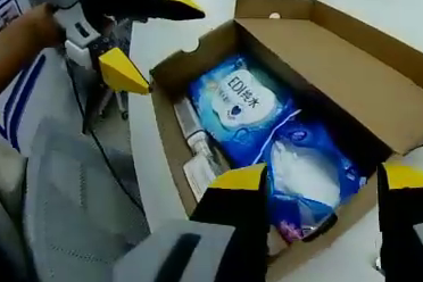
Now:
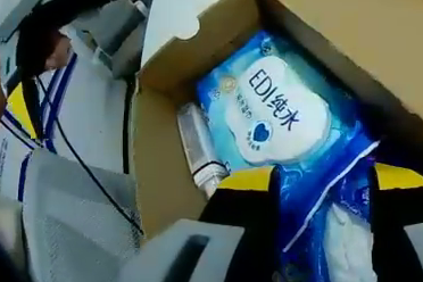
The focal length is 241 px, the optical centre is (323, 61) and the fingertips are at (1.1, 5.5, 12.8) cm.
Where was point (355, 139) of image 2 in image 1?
[289, 110]
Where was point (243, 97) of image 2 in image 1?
[224, 92]
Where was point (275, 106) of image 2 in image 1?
[245, 96]
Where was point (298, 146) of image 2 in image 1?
[258, 116]
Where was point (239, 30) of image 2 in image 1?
[221, 51]
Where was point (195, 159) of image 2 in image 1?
[188, 129]
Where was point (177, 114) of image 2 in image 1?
[174, 102]
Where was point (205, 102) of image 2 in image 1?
[195, 96]
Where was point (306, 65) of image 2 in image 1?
[265, 74]
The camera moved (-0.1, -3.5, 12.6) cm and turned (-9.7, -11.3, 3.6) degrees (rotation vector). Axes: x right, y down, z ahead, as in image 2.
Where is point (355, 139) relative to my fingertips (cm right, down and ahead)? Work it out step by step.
Same point in image 1: (289, 110)
Lens distortion: small
Corrected for the turn = (289, 110) rotated by (9.7, 11.3, -3.6) degrees = (339, 69)
Shift in y = 69 - 139 = -70 px
Pixels from centre = 69 - 61 = 8 px
Depth = (focal length * move down - pixels from centre * move ahead) / shift = (241 * (-3.5) - 8 * 12.6) / (-70) = (-843.5 - 100.8) / (-70) = -944.3 / (-70) = 13.5 cm
Right of the camera ~ 1.9 cm
Down from the camera ~ 4.6 cm
From the fingertips = (right, down, depth) - fingertips = (1.9, 4.6, 13.5) - (1.1, 5.5, 12.8) = (0.8, -0.9, 0.7) cm
Between the fingers? maybe
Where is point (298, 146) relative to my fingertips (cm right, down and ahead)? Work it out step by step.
Same point in image 1: (258, 116)
Lens distortion: small
Corrected for the turn = (258, 116) rotated by (9.7, 11.3, -3.6) degrees = (310, 75)
Shift in y = 75 - 146 = -71 px
Pixels from centre = 75 - 61 = 14 px
Depth = (focal length * move down - pixels from centre * move ahead) / shift = (241 * (-3.5) - 14 * 12.6) / (-71) = (-843.5 - 176.4) / (-71) = -1019.9 / (-71) = 14.4 cm
Right of the camera ~ -1.5 cm
Down from the camera ~ 5.3 cm
From the fingertips = (right, down, depth) - fingertips = (-1.5, 5.3, 14.4) - (1.1, 5.5, 12.8) = (-2.6, -0.2, 1.6) cm
Between the fingers? no
